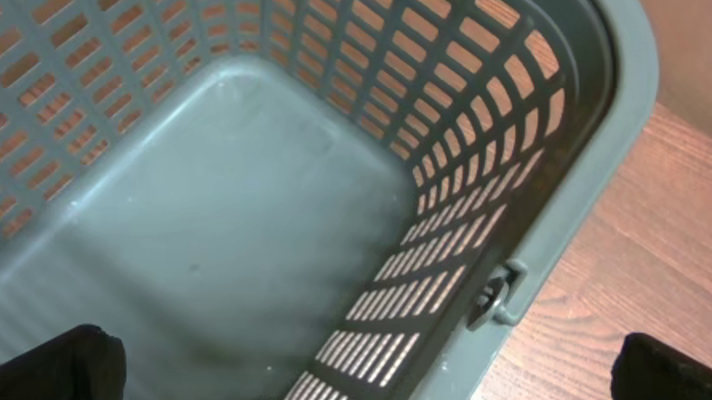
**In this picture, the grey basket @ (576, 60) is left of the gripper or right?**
The grey basket @ (576, 60)? right.

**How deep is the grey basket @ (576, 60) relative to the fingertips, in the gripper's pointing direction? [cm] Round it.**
17 cm from the fingertips.

